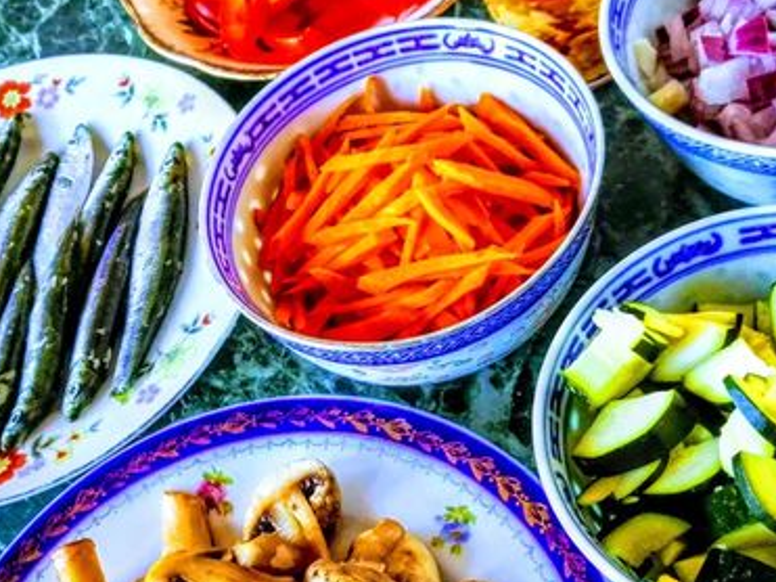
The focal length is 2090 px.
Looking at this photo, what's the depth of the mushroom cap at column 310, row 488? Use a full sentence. From where the picture was taken, the mushroom cap at column 310, row 488 is about 55.9 centimeters away.
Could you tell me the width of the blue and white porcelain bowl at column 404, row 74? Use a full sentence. Measured across, the blue and white porcelain bowl at column 404, row 74 comes to 11.8 centimeters.
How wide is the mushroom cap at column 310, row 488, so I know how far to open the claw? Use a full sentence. To grasp the mushroom cap at column 310, row 488, the gripper must open about 2.5 centimeters.
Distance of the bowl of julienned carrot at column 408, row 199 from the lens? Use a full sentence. The bowl of julienned carrot at column 408, row 199 appears at a camera distance of 58.1 centimeters.
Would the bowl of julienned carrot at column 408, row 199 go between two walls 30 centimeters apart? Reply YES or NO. YES
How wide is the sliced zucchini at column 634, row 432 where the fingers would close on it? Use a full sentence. From the image, the width of the sliced zucchini at column 634, row 432 is estimated at 1.7 centimeters.
